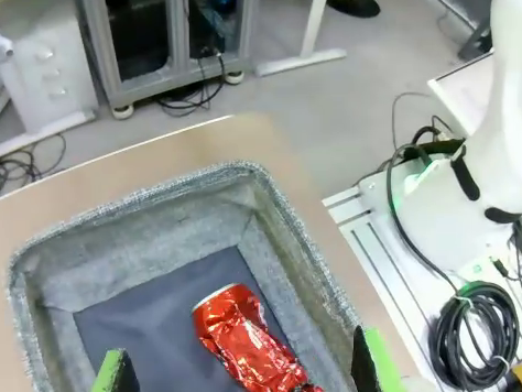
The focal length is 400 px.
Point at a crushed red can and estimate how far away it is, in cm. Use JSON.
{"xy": [228, 317], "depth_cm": 29.5}
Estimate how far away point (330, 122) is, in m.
1.527
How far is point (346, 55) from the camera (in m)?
1.724
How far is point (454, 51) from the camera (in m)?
1.874
